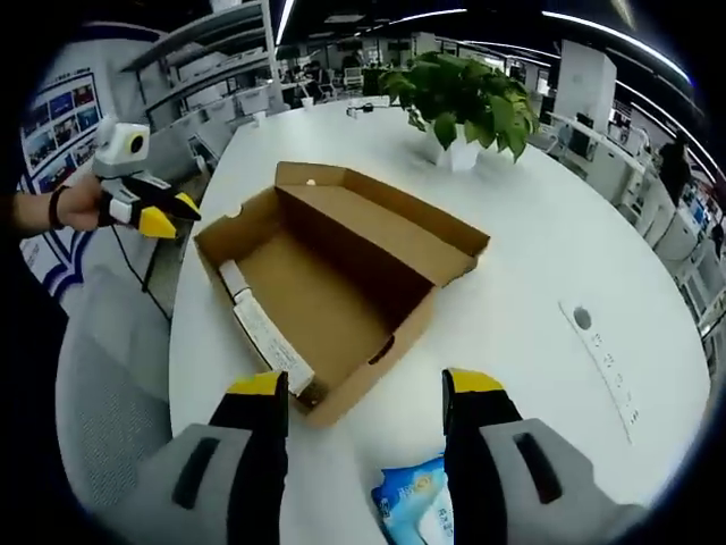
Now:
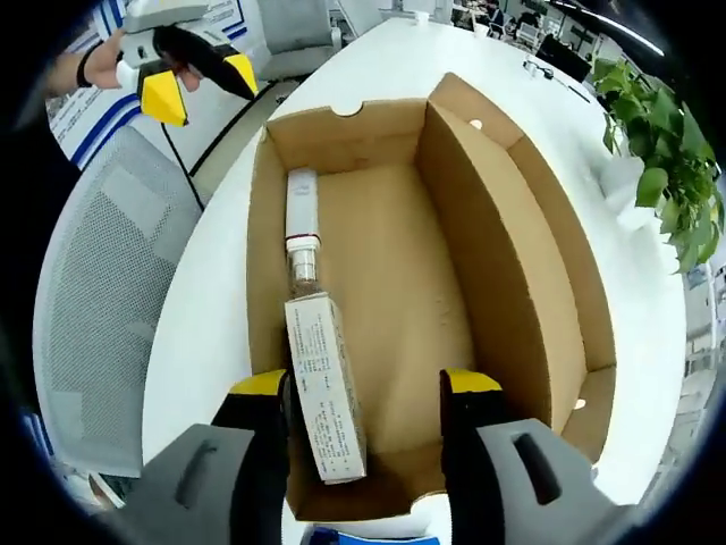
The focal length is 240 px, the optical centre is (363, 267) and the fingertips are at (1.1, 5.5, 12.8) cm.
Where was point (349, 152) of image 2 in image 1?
[247, 239]
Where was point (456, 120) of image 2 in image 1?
[298, 188]
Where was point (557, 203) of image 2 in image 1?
[390, 195]
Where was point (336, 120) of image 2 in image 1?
[232, 222]
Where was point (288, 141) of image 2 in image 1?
[211, 247]
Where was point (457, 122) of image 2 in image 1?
[299, 188]
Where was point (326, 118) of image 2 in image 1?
[226, 223]
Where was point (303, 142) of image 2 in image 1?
[219, 244]
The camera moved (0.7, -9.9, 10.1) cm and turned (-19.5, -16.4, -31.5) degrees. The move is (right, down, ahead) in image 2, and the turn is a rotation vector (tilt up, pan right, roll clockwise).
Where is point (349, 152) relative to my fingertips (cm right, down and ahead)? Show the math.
Same point in image 1: (247, 239)
Lens distortion: small
With the camera's turn undone = (247, 239) rotated by (19.5, 16.4, 31.5) degrees = (366, 115)
Disparity in y = 115 − 152 = -37 px
Pixels from centre = 115 − 267 = -152 px
Depth = (focal length × move down − pixels from centre × move ahead) ÷ disparity = (240 × (-9.9) − (-152) × 10.1) ÷ (-37) = (-2376 − (-1535.2)) ÷ (-37) = -840.8 ÷ (-37) = 22.7 cm
Right of the camera ≈ -1.4 cm
Down from the camera ≈ -11.9 cm
From the fingertips = (right, down, depth) − fingertips = (-1.4, -11.9, 22.7) − (1.1, 5.5, 12.8) = (-2.5, -17.4, 9.9) cm
Would closing now pinch that exact spot? no
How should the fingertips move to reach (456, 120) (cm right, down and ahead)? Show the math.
Same point in image 1: (298, 188)
Lens distortion: too large to triangulate
Estimated depth ≈ 18.2 cm
Right of the camera ≈ 8.7 cm
Down from the camera ≈ -13.8 cm
From the fingertips = (right, down, depth) − fingertips = (8.7, -13.8, 18.2) − (1.1, 5.5, 12.8) = (7.6, -19.3, 5.4) cm
Would closing now pinch that exact spot? no
